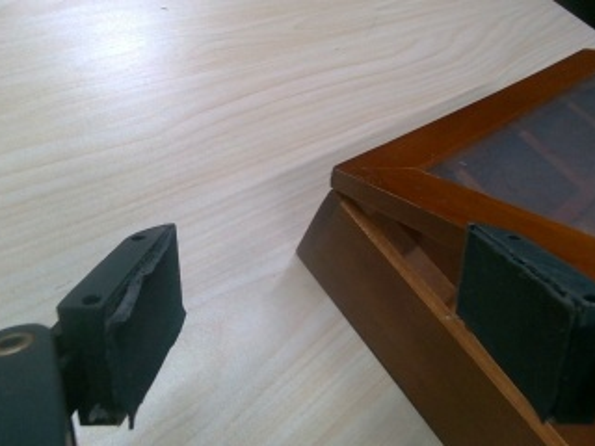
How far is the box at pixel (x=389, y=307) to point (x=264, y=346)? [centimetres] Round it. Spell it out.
Six centimetres

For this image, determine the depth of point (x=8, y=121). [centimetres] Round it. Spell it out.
Twenty centimetres

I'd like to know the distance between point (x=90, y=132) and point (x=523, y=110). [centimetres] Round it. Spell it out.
Twenty-four centimetres

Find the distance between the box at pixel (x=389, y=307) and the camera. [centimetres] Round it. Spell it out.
Seventeen centimetres

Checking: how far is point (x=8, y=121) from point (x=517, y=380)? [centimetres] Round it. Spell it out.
Twenty-four centimetres

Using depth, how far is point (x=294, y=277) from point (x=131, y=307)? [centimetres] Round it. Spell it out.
Thirteen centimetres

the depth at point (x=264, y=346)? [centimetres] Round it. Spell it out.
Seventeen centimetres

